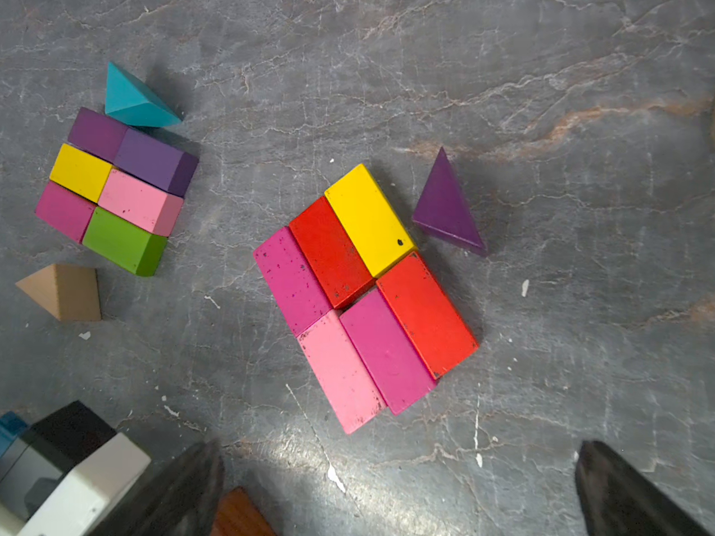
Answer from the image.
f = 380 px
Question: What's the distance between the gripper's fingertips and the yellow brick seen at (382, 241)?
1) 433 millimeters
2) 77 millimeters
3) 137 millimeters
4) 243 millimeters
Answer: 3

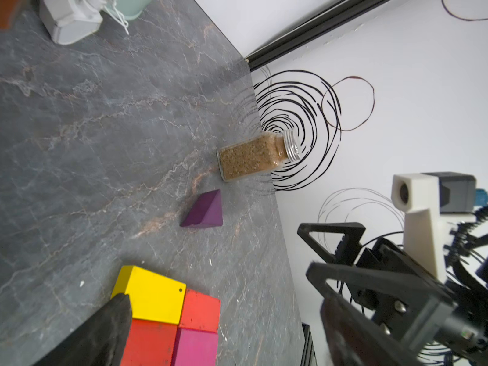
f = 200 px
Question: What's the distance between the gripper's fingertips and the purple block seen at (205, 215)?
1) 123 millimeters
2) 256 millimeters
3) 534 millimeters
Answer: 1

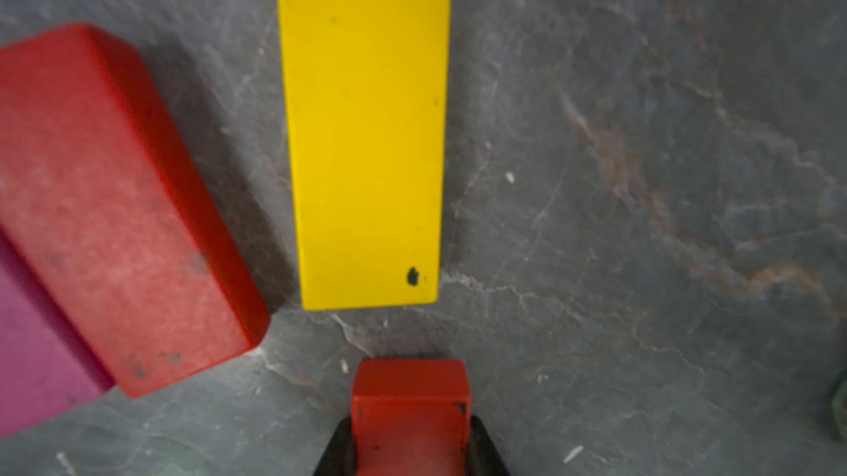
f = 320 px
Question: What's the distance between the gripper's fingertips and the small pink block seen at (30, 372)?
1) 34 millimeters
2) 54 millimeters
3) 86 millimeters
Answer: 3

